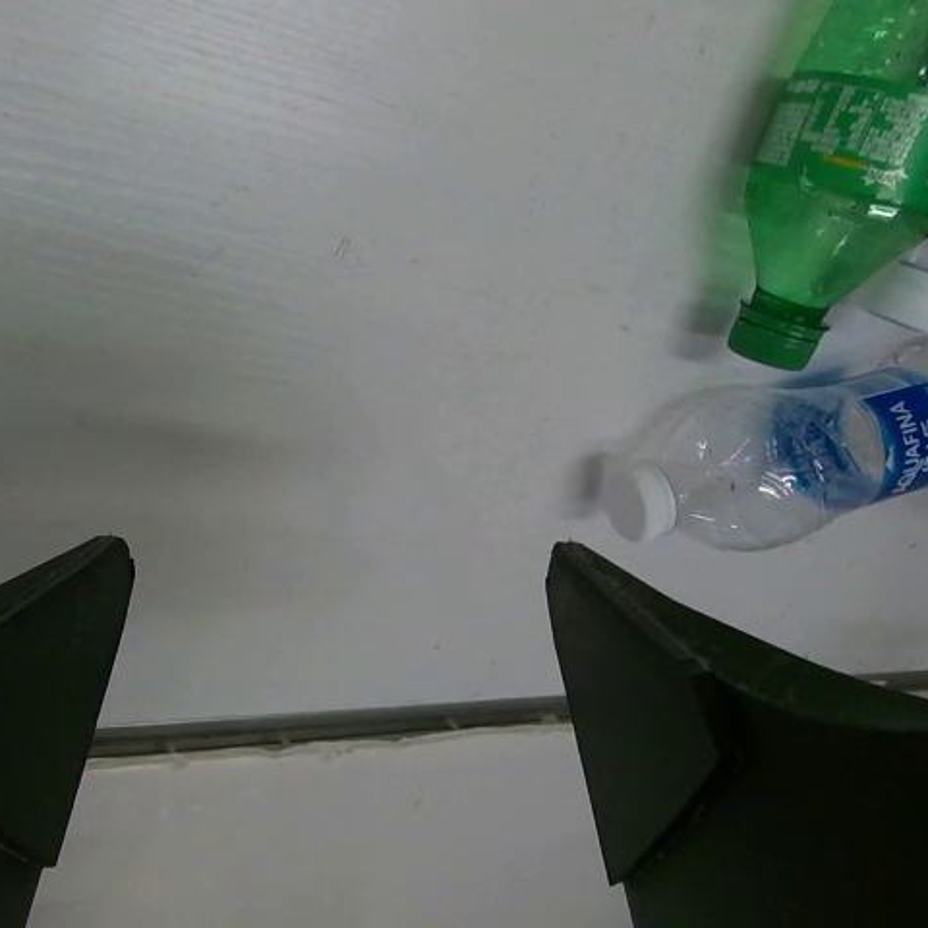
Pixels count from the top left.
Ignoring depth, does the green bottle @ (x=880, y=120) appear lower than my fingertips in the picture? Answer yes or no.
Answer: no
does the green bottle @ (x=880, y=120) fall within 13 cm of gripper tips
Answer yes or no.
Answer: no
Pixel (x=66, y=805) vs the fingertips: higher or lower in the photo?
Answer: lower
